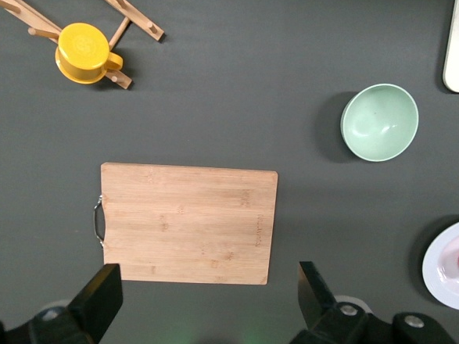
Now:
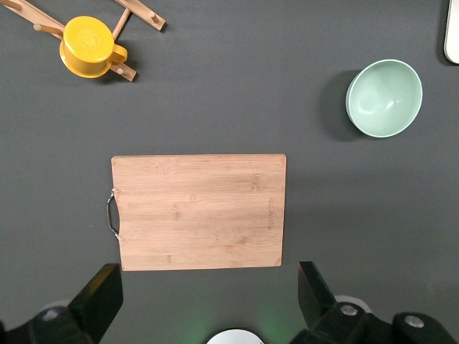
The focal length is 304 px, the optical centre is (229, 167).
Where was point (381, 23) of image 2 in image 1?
[380, 46]
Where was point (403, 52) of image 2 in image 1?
[401, 77]
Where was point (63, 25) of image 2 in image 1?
[61, 30]
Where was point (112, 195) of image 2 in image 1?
[100, 202]
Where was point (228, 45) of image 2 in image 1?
[226, 59]
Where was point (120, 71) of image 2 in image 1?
[114, 79]
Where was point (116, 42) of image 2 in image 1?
[112, 50]
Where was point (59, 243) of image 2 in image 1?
[43, 246]
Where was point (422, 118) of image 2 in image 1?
[417, 144]
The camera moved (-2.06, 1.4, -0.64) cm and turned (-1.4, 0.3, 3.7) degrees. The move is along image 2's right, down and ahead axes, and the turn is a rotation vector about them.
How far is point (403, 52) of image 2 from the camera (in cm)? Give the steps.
In image 1: (401, 77)
Lens distortion: small
Corrected for the turn = (401, 77) rotated by (1.4, -0.3, -3.7) degrees = (394, 58)
Disparity in x = 394 − 403 = -9 px, too small to triangulate
Depth by eye ≈ 56.6 cm
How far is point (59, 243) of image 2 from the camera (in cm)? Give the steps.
In image 1: (43, 246)
Lens distortion: small
Corrected for the turn = (43, 246) rotated by (1.4, -0.3, -3.7) degrees = (47, 250)
Disparity in x = 47 − 59 = -12 px
Pixels from centre = 47 − 229 = -182 px
Depth = (focal length × move right − pixels from centre × move ahead) ÷ disparity = (304 × (-2.06) − (-182) × (-0.64)) ÷ (-12) = (-626.24 − 116.48) ÷ (-12) = -742.72 ÷ (-12) = 61.9 cm
